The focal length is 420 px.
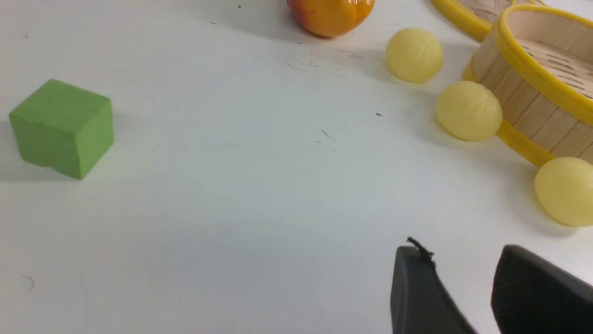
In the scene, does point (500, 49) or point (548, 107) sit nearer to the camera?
point (548, 107)

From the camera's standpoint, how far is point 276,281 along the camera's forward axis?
0.216 meters

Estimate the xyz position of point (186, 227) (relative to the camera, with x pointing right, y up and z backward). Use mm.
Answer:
(-61, -30, -224)

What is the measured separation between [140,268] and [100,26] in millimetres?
220

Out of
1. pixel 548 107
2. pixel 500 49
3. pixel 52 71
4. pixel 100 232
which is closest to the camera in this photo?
pixel 100 232

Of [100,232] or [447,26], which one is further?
[447,26]

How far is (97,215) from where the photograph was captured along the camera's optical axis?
21.6 cm

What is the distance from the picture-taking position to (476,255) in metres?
0.265

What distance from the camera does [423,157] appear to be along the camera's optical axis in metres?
0.323

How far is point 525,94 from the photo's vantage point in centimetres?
34.9

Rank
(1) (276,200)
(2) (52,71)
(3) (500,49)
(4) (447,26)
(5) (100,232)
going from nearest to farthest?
1. (5) (100,232)
2. (1) (276,200)
3. (2) (52,71)
4. (3) (500,49)
5. (4) (447,26)

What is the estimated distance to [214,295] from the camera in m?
0.203

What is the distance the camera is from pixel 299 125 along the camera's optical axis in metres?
0.310

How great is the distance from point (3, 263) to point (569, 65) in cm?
52.5

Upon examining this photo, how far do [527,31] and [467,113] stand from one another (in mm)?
205

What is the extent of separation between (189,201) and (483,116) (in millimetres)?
236

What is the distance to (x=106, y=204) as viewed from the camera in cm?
22.2

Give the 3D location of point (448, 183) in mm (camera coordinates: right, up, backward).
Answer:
(110, -8, -308)

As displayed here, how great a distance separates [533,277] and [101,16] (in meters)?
0.357

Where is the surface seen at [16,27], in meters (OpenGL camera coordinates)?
(-0.205, 0.105, -0.303)

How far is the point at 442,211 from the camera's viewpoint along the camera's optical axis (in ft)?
0.937

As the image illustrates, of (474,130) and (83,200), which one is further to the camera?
(474,130)

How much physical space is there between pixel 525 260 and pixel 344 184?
0.577 ft
